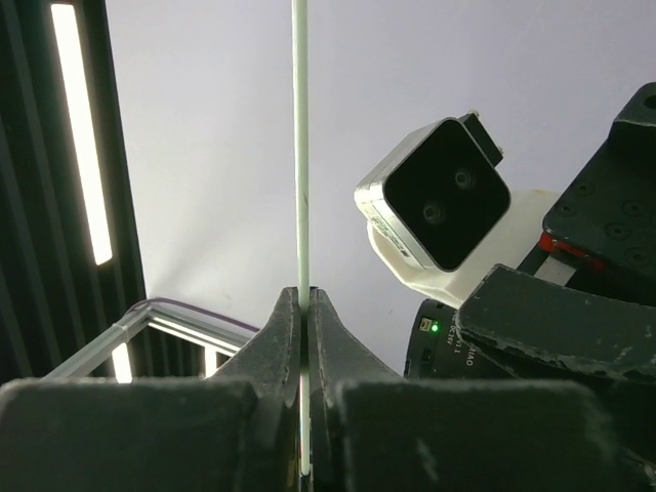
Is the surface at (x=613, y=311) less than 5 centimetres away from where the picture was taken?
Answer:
no
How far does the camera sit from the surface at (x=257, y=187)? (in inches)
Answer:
26.6 inches
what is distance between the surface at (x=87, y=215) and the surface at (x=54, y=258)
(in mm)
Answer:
246 millimetres
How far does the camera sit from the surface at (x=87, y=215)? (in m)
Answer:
2.058 metres
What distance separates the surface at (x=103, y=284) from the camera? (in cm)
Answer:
223.5 centimetres
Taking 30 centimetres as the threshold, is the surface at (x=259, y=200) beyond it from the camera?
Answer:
yes
